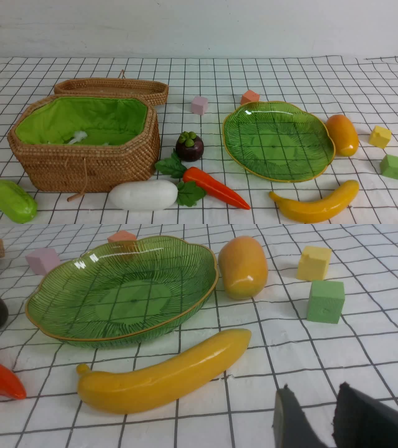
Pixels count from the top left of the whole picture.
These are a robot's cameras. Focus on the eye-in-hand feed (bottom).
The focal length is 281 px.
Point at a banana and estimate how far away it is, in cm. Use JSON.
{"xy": [164, 373], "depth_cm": 24.6}
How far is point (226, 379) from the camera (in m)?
0.277
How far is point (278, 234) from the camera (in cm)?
50.7
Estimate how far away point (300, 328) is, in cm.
31.8
